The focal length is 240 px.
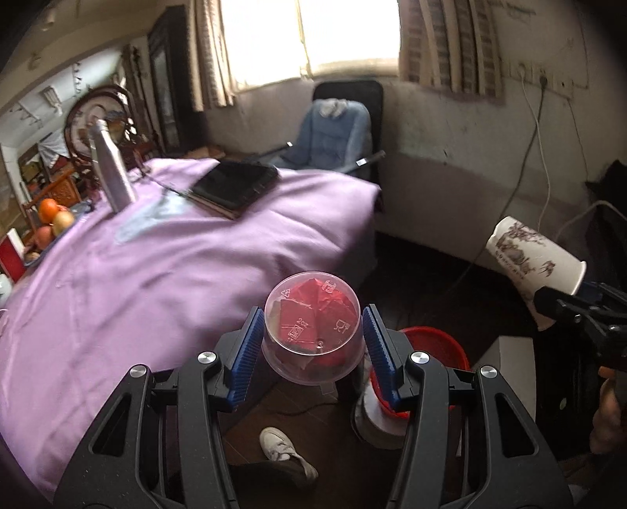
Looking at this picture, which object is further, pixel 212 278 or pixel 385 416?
pixel 385 416

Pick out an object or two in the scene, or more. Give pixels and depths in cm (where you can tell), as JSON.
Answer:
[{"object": "basket", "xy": [439, 348], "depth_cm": 46.5}, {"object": "fruit bowl", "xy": [51, 222]}, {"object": "small clear plastic cup", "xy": [311, 333]}, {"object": "purple cloth", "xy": [157, 273], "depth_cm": 20.1}, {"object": "steel bottle", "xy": [109, 168]}, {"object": "black case", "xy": [235, 184], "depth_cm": 29.5}]

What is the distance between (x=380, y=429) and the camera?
1.442 ft

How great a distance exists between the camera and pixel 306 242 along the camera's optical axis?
0.194 metres

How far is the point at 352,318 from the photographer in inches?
4.39

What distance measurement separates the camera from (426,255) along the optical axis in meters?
1.134

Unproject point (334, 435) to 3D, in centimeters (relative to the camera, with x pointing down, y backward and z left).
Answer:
(66.4, -67.9, -7.2)

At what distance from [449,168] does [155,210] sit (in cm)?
98.1

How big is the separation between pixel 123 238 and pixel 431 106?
1.002m

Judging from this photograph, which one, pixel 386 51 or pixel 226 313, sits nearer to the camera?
pixel 226 313

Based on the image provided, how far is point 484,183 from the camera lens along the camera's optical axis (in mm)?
755

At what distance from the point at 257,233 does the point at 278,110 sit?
4.046 feet

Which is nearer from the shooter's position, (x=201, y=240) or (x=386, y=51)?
(x=201, y=240)

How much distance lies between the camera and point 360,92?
751 mm

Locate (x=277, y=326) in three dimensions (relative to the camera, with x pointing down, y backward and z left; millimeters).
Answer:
(36, -110, 17)

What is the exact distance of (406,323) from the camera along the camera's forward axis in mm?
1027

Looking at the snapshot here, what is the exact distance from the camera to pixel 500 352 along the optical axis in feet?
1.686

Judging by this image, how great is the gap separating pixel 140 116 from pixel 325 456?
337.4cm
